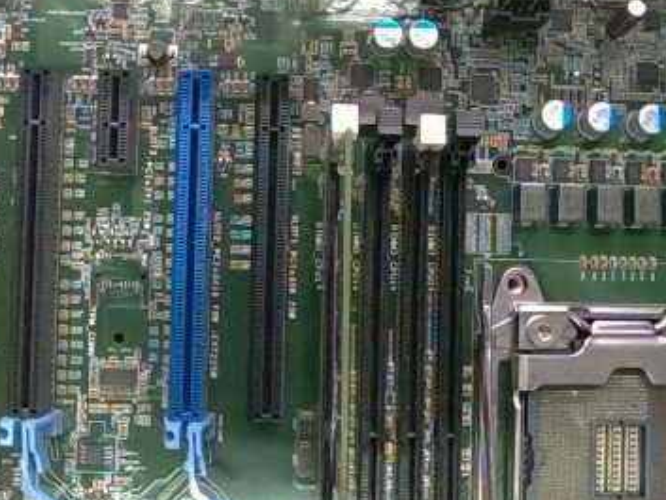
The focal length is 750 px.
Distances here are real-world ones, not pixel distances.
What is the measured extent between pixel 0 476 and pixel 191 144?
101 mm

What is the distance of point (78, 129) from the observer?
19.8cm

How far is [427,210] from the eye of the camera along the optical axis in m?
0.201

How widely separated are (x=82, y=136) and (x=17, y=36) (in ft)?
0.107

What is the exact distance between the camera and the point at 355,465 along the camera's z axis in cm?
19.7

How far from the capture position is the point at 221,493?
7.73 inches

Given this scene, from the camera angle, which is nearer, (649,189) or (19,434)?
(19,434)

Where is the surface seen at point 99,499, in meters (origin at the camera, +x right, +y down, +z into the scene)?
(-0.062, 0.066, 0.194)

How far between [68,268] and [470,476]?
4.76 inches

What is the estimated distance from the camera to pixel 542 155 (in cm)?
20.6

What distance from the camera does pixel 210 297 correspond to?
0.651 feet

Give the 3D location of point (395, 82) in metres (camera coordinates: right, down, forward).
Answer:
(0.017, -0.046, 0.205)

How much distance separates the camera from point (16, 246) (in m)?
0.195

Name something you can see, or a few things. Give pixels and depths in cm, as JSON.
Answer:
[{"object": "board", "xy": [121, 176], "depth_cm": 19.8}, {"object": "empty socket", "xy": [623, 450], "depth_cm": 20.2}]

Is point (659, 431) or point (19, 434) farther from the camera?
point (659, 431)

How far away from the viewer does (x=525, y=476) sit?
0.653ft

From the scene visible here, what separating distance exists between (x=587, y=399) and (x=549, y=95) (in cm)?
8.3
